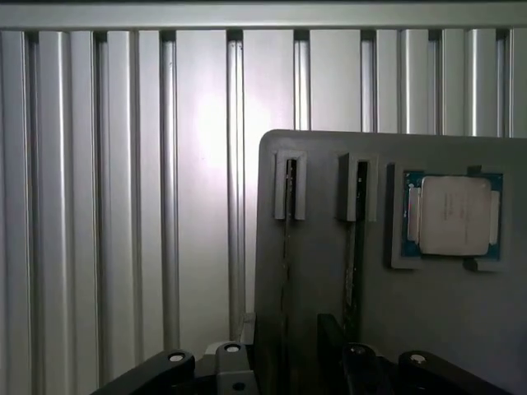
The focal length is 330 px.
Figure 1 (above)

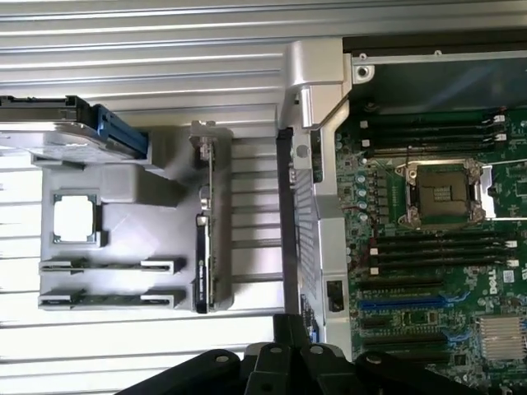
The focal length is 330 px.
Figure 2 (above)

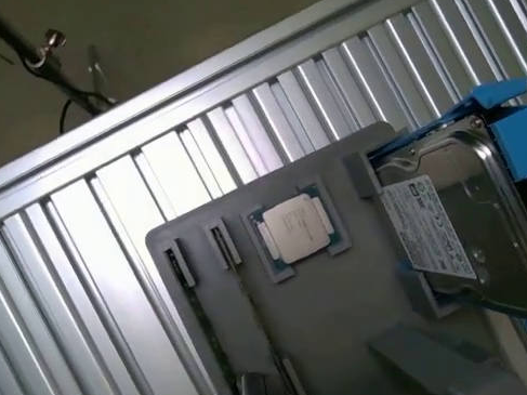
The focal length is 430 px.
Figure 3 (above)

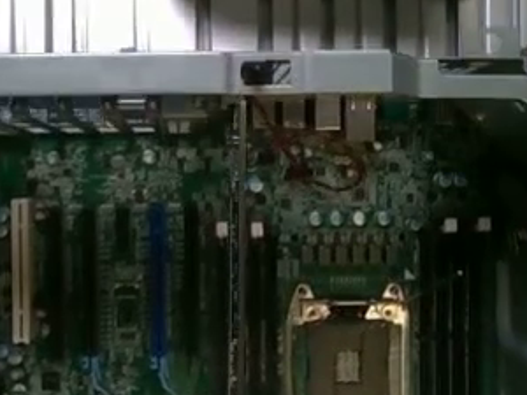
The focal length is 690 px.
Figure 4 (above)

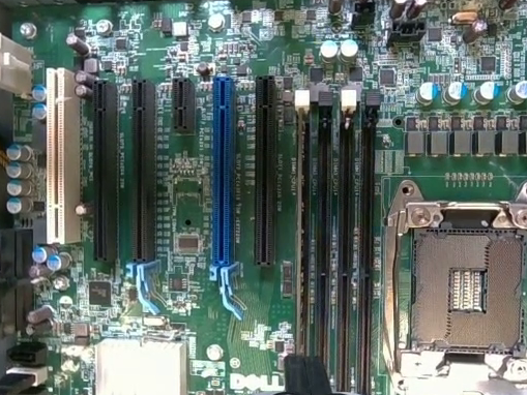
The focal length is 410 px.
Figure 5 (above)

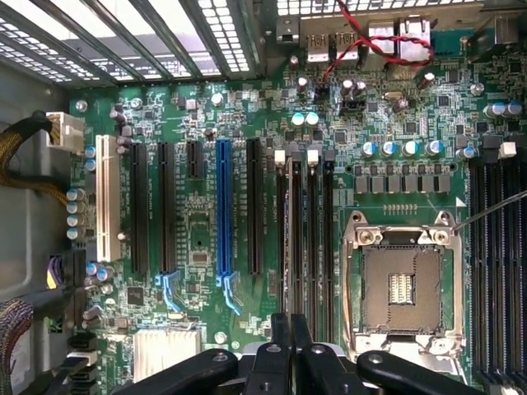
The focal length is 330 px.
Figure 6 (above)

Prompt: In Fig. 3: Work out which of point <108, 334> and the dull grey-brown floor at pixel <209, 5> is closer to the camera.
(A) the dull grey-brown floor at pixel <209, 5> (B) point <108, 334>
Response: B

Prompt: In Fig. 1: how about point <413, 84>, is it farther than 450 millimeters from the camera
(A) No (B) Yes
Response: A

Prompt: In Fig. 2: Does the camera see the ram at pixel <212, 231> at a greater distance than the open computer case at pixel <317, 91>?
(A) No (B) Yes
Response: B

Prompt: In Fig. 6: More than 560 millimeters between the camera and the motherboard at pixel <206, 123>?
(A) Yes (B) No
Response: B

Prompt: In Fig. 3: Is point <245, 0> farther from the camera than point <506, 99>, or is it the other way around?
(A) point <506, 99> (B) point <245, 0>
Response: B

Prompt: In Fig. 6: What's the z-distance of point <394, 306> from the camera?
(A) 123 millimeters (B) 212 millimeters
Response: B

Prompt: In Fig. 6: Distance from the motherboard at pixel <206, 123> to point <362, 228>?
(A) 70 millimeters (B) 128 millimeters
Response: B

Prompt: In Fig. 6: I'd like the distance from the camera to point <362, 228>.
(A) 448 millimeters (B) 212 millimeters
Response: B

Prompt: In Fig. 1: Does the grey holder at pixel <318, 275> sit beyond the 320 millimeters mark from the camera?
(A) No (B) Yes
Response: A

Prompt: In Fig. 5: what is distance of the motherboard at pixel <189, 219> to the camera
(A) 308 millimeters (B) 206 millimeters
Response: B

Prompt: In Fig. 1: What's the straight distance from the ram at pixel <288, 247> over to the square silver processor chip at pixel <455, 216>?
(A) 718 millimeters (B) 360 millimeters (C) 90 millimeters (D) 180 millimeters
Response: C

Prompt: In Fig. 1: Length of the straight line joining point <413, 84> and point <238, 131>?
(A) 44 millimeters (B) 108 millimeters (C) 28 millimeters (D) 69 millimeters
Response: B

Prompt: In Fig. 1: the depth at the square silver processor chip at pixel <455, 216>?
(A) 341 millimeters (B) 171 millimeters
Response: B

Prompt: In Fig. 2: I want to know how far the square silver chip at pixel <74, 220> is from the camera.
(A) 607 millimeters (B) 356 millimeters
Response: B

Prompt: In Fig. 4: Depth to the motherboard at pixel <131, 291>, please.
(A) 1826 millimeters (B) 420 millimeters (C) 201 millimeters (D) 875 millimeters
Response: B

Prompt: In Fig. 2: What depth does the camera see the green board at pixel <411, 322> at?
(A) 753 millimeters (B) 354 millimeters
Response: B

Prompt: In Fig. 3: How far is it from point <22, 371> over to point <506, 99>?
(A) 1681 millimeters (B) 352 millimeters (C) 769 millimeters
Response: B

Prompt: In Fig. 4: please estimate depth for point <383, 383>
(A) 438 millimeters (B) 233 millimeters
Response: A

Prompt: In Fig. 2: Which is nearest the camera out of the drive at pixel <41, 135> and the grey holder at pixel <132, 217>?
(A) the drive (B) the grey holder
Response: A

